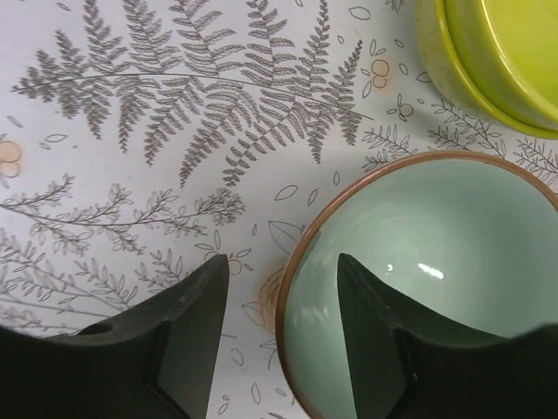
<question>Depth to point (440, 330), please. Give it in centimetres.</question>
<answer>7.1 cm</answer>
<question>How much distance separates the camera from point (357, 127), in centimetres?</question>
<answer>17.9 cm</answer>
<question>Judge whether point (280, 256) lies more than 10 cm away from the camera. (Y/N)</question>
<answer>Y</answer>
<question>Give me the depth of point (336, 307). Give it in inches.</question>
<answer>6.7 in</answer>
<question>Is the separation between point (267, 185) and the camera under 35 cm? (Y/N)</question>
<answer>Y</answer>
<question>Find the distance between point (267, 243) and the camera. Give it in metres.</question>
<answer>0.183 m</answer>
